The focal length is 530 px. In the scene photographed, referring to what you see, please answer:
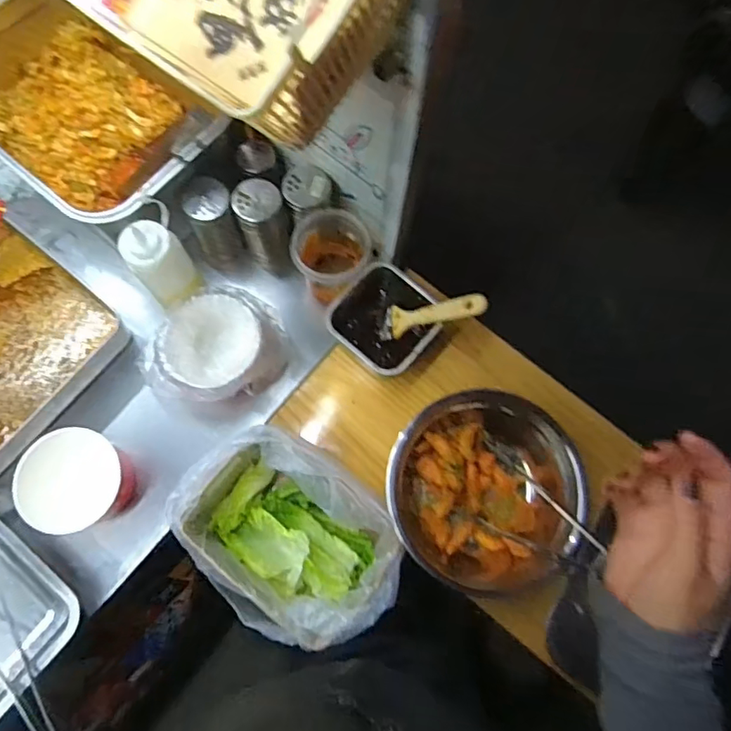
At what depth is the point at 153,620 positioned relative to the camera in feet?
2.76

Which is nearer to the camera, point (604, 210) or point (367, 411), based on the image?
point (367, 411)

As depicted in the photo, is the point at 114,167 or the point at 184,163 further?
the point at 114,167

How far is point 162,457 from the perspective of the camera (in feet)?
2.30

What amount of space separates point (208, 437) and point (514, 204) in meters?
1.67

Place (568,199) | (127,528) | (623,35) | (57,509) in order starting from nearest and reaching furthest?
(57,509), (127,528), (623,35), (568,199)

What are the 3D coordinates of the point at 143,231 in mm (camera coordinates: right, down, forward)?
(-246, -148, 591)

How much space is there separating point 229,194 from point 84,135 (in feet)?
0.80

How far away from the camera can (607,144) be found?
1682 millimetres

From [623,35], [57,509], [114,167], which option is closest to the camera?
[57,509]

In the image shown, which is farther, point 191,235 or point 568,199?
point 568,199

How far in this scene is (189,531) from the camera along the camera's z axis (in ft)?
2.11

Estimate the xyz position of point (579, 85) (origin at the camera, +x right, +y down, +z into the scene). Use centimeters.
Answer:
(67.4, -88.2, 167.8)

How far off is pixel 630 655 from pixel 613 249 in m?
1.57

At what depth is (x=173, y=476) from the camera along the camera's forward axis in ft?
2.29

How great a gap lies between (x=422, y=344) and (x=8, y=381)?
1.744 feet

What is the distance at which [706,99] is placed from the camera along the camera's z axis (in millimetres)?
1384

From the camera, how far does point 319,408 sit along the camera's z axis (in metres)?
0.72

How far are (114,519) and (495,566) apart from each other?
1.587 feet

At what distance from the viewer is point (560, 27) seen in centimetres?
165.7

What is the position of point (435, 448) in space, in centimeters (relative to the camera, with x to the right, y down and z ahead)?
(8.8, 10.5, 67.2)

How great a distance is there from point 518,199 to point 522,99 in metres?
0.35

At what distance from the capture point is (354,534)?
2.341 ft
